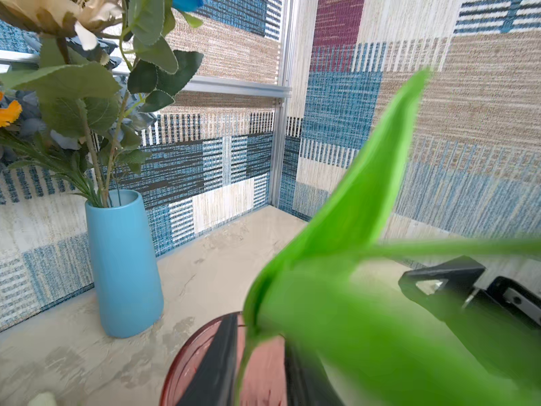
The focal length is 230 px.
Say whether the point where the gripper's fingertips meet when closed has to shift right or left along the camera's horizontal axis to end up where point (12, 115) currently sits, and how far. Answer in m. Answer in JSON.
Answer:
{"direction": "left", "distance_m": 0.235}

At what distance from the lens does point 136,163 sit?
1.043ft

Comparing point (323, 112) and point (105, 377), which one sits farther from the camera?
point (323, 112)

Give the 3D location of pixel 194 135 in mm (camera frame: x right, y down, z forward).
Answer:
(-197, -165, 573)

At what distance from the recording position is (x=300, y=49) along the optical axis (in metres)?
0.698

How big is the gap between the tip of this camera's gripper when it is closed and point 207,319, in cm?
37.4

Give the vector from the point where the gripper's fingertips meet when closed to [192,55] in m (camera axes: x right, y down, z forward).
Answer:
(-0.067, -0.176, 0.107)

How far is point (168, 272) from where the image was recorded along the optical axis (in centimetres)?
51.0

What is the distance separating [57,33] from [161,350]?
39.6cm

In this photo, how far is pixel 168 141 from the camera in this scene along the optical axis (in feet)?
1.712

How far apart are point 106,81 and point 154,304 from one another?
0.338 metres

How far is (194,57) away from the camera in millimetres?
203

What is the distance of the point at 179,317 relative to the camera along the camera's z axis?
416 millimetres

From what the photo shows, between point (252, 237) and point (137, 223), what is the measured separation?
37.9 cm

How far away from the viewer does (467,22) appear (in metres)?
0.471

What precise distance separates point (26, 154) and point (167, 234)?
0.384m

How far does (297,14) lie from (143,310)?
813 millimetres

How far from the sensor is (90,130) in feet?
0.723

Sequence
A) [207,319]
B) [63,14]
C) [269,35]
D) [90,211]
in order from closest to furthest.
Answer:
[63,14], [90,211], [207,319], [269,35]

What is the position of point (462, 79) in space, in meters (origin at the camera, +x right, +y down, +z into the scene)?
(0.412, -0.248, 0.501)

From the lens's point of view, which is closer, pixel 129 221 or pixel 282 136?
pixel 129 221

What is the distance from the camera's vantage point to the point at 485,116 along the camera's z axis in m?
0.497

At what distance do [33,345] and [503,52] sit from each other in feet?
3.152

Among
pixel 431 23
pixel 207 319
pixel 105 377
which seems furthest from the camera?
pixel 431 23

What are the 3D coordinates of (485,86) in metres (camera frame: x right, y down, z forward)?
(0.443, -0.225, 0.484)

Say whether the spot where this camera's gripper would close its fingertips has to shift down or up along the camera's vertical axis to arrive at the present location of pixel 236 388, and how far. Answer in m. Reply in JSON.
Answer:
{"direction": "down", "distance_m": 0.018}

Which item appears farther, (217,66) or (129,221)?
(217,66)
